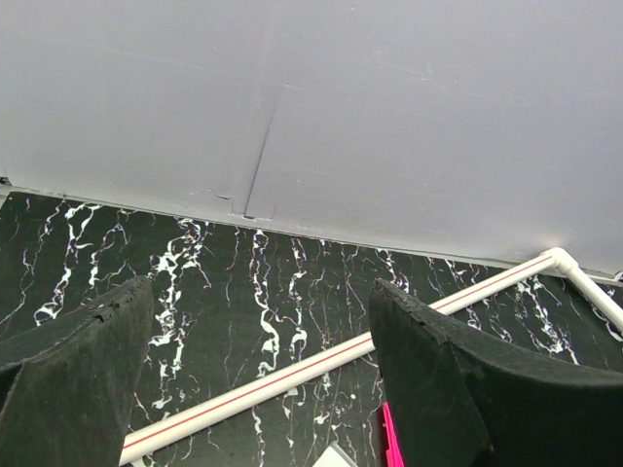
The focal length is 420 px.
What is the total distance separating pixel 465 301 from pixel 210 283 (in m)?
0.390

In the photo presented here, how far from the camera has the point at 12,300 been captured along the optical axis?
1.547ft

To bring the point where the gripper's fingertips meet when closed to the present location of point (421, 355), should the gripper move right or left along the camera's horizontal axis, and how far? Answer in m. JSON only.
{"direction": "right", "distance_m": 0.044}

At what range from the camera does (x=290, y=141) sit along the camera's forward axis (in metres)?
0.583

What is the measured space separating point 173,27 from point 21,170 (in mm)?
325

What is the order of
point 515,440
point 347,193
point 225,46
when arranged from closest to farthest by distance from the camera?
point 515,440
point 225,46
point 347,193

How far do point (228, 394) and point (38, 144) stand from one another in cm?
42.3

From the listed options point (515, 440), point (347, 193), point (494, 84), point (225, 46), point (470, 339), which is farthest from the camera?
point (347, 193)

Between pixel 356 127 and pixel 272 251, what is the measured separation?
22.1 centimetres

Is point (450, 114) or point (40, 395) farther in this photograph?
point (450, 114)

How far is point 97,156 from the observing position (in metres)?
0.565

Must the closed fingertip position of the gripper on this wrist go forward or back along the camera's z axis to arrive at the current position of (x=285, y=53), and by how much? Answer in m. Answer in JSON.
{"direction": "forward", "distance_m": 0.345}

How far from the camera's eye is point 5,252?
0.507 metres

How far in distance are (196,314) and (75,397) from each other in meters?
0.473

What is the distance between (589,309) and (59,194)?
2.960ft

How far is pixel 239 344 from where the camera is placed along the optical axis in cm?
53.2

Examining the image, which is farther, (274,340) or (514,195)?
(514,195)

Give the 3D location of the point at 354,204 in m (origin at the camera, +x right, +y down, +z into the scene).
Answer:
(0.066, -0.046, 0.681)

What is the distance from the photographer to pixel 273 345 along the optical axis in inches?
21.49

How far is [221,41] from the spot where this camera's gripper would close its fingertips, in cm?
41.3

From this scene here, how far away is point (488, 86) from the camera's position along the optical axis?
55.6 centimetres

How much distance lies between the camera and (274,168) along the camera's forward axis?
2.014 ft

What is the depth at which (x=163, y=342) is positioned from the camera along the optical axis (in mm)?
501

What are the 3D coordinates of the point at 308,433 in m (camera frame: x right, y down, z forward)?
(-0.005, 0.233, 0.488)

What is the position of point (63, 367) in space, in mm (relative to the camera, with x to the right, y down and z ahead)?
(-49, 27, 78)

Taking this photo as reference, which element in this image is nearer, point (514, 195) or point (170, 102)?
point (170, 102)

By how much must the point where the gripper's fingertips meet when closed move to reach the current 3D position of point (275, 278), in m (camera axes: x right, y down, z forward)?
(-0.035, 0.047, 0.471)
